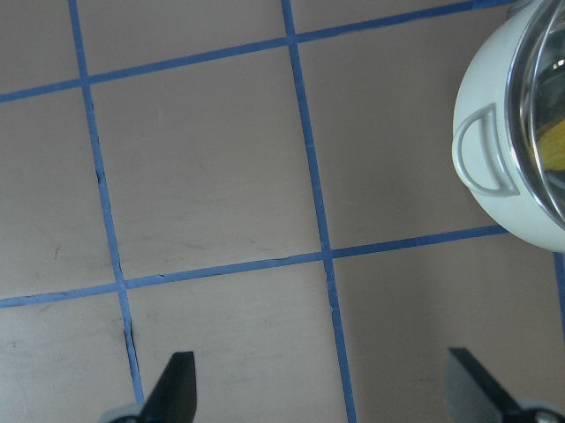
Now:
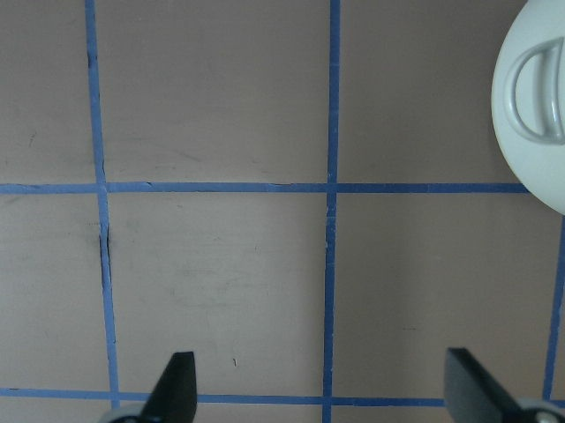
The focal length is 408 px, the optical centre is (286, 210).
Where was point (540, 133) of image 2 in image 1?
[496, 188]
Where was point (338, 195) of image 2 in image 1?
[334, 260]
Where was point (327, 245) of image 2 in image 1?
[332, 309]
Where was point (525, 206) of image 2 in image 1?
[514, 245]
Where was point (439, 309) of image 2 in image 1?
hidden
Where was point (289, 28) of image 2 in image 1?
[264, 122]
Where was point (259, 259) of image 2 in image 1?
[271, 331]
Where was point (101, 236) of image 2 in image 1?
[125, 330]
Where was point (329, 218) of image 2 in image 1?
[329, 283]
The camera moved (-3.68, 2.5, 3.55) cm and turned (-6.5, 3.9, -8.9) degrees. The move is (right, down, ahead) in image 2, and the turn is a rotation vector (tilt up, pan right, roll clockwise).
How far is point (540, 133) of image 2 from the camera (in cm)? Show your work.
Match in image 1: (496, 188)
Lens distortion: small
Without the rotation = (496, 188) rotated by (6.5, -3.9, 8.9) degrees = (468, 173)
Parallax in x = 468 - 540 = -72 px
Pixels from centre = 468 - 286 = 182 px
Depth = (focal length * move right - pixels from centre * move ahead) / parallax = (408 * (-3.68) - 182 * 3.55) / (-72) = (-1501.44 - 646.1) / (-72) = -2147.54 / (-72) = 29.8 cm
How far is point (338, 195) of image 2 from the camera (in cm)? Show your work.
Match in image 1: (334, 260)
Lens distortion: small
Without the rotation = (334, 260) rotated by (6.5, -3.9, 8.9) degrees = (301, 218)
Parallax in x = 301 - 338 = -37 px
Pixels from centre = 301 - 286 = 15 px
Depth = (focal length * move right - pixels from centre * move ahead) / parallax = (408 * (-3.68) - 15 * 3.55) / (-37) = (-1501.44 - 53.25) / (-37) = -1554.69 / (-37) = 42.0 cm
